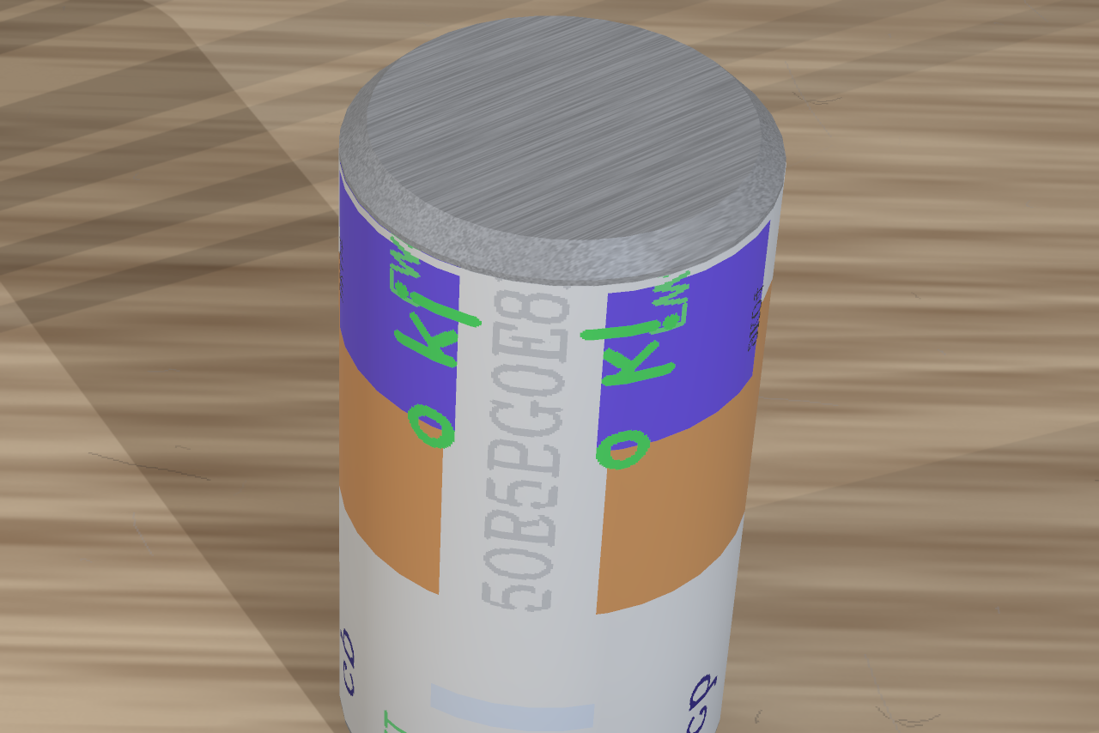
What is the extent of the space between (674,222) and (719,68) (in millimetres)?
41

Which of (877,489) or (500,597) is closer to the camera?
(500,597)

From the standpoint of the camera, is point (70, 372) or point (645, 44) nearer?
point (645, 44)

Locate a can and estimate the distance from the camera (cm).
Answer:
(548, 378), 40.7 cm

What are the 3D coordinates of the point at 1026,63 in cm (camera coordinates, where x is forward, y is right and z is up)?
(66.2, 11.1, 7.0)

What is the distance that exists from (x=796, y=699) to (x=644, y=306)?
12.2 cm

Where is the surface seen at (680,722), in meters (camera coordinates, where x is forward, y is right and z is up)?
(0.466, 0.021, -0.058)

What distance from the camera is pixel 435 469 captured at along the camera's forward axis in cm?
42.4

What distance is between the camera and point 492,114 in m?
0.419

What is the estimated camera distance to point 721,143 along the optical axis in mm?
416

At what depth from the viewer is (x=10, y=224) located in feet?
1.955

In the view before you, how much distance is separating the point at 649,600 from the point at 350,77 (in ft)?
0.773

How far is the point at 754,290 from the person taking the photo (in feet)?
1.370

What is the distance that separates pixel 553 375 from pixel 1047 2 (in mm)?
314

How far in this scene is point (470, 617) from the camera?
0.439 metres

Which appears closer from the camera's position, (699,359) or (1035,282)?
(699,359)

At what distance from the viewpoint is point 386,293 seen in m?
0.411

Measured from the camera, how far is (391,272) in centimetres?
40.8
